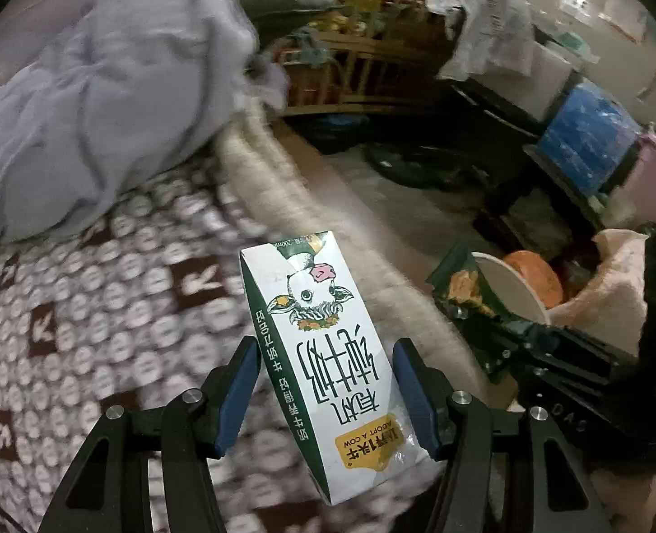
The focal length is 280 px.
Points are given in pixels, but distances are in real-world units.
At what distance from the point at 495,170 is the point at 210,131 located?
139.6 cm

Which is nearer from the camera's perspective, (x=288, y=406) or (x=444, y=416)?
(x=444, y=416)

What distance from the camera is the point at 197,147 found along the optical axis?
26.2 cm

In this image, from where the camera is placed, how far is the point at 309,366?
0.338 feet

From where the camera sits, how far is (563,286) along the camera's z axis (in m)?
0.755

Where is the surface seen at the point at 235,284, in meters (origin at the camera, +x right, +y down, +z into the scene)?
(-0.079, 0.015, 0.229)

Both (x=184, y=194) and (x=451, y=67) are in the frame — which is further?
(x=451, y=67)

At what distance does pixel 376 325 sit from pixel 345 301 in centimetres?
8.0

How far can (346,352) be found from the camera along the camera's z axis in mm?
109

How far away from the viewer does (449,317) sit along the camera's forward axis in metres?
0.160

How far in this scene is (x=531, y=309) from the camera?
0.408 meters

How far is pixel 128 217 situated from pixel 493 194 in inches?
46.12

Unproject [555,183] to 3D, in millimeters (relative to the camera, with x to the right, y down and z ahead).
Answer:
(764, -289, 675)

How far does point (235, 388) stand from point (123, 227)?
0.257 meters

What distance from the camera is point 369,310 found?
0.195 metres

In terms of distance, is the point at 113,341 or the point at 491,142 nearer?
the point at 113,341

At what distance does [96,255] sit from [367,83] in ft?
3.716

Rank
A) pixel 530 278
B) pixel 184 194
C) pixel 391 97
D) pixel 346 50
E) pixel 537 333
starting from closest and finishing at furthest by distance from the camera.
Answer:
pixel 537 333, pixel 184 194, pixel 530 278, pixel 346 50, pixel 391 97

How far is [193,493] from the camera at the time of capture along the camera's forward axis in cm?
4.0

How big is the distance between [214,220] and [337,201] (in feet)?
0.438

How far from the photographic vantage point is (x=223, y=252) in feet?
0.826

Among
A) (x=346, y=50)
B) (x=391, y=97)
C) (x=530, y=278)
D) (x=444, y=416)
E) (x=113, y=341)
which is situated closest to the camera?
(x=444, y=416)

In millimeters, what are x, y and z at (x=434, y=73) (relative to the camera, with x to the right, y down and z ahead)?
(506, -925, 1024)
